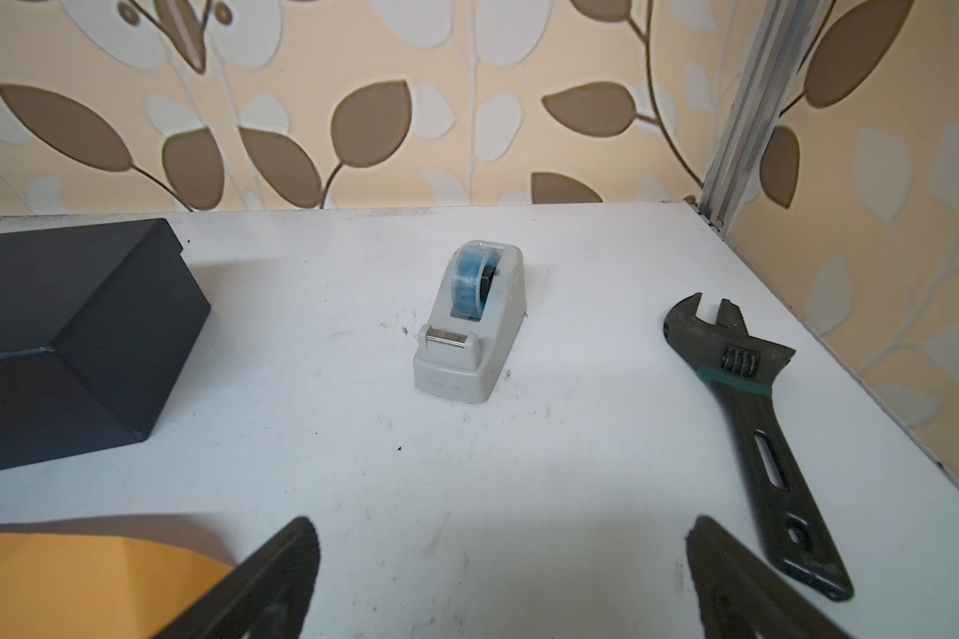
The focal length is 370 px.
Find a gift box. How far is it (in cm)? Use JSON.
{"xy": [64, 335], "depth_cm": 18.3}
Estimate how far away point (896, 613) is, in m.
0.169
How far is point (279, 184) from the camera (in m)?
0.468
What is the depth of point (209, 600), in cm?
6.7
